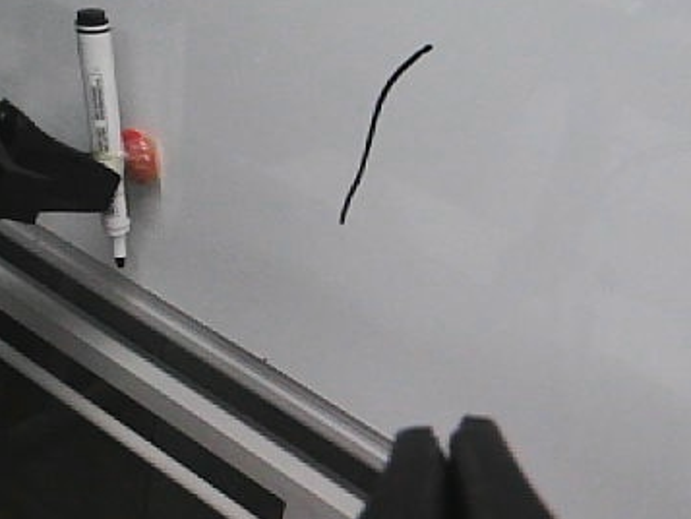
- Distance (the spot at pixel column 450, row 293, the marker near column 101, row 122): 194 mm
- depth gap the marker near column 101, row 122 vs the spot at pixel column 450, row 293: 67 mm
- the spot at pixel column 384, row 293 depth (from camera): 435 mm
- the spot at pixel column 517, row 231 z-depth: 380 mm
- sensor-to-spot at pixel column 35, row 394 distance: 661 mm
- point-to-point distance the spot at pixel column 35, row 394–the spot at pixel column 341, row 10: 383 mm
